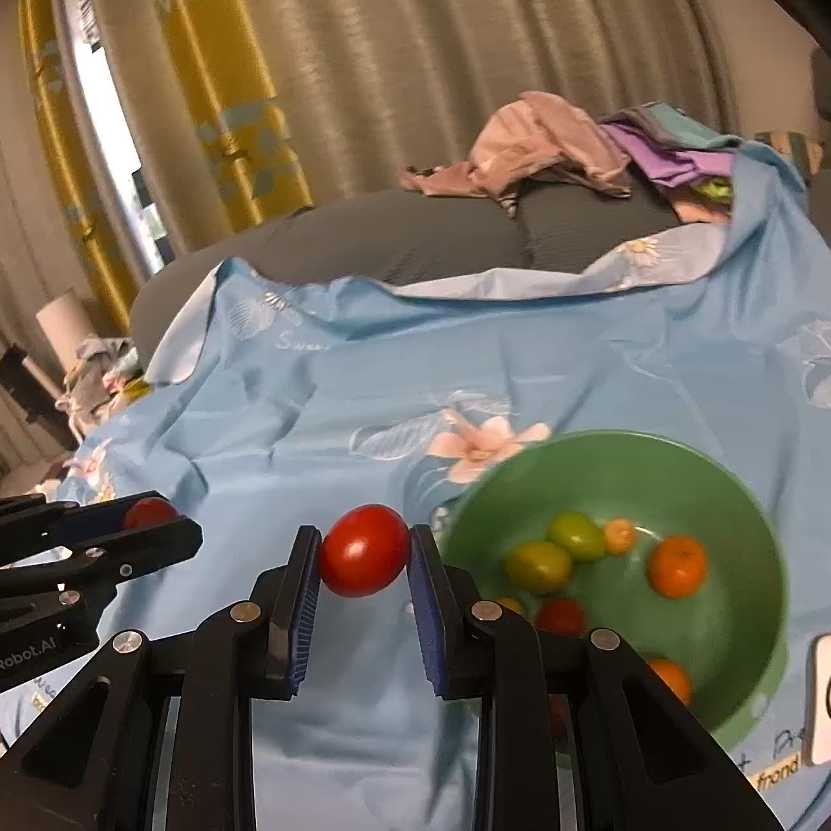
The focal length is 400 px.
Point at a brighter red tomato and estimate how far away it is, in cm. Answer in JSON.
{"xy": [364, 558], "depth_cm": 10.6}
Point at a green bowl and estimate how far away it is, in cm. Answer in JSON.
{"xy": [689, 462], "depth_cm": 19.2}
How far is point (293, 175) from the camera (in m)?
0.903
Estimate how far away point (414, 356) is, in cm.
52.0
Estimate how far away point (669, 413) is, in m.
0.315
